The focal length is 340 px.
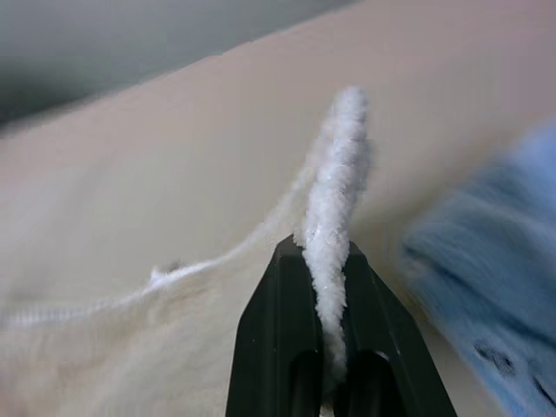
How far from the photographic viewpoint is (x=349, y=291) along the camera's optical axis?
67mm

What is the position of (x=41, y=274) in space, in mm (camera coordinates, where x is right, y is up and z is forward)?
(-230, -65, 338)

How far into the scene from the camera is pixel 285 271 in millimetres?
70

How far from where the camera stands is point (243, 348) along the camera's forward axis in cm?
6.1

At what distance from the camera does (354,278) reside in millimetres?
69

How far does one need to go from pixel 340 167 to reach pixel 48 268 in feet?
1.172

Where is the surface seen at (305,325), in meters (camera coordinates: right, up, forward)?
(0.006, -0.021, 0.060)

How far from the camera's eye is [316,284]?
2.70 inches

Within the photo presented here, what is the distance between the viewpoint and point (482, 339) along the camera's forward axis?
0.485 feet

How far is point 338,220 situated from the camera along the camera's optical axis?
76 mm

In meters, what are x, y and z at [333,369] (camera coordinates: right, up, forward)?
(0.011, -0.029, 0.061)

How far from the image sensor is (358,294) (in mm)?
66

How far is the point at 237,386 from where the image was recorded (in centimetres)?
5.6
